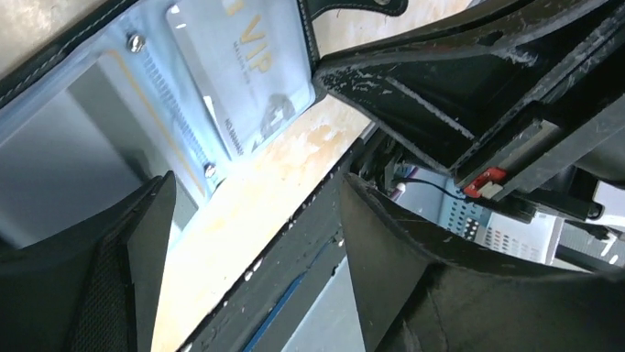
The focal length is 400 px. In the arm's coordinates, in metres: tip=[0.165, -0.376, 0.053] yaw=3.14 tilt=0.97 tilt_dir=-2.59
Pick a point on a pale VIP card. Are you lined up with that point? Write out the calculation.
Pale VIP card: at (234, 21)
Spot straight below the gripper: (195, 157)
Gap right in the image ≈ 0.016 m
Gap up in the image ≈ 0.055 m
Image right, in the arm's axes = (cos(yaw), sin(yaw)) = (cos(3.14), sin(3.14)) = (-1.000, 0.002)
Image up, in the arm's axes = (-sin(yaw), cos(yaw)) = (-0.002, -1.000)
Move = gap right × image right + gap up × image up = 0.016 × (-1.000, 0.002) + 0.055 × (-0.002, -1.000) = (-0.016, -0.055) m
Goal = tip + move = (0.165, -0.376) + (-0.016, -0.055) = (0.149, -0.431) m
Length of the move = √((-0.016)² + (-0.055)²) = 0.057 m
Lined up (within 0.02 m)? 0.057 ≥ 0.02, so no
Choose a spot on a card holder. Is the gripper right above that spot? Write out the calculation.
Card holder: at (153, 58)
Spot straight below the gripper: (195, 157)
Gap right in the image ≈ -0.018 m
Gap up in the image ≈ 0.046 m
Image right, in the arm's axes = (cos(yaw), sin(yaw)) = (cos(3.14), sin(3.14)) = (-1.000, 0.002)
Image up, in the arm's axes = (-sin(yaw), cos(yaw)) = (-0.002, -1.000)
Move = gap right × image right + gap up × image up = -0.018 × (-1.000, 0.002) + 0.046 × (-0.002, -1.000) = (0.018, -0.046) m
Goal = tip + move = (0.165, -0.376) + (0.018, -0.046) = (0.183, -0.422) m
Length of the move = √(0.018² + (-0.046)²) = 0.049 m
Lined up (within 0.02 m)? 0.049 ≥ 0.02, so no
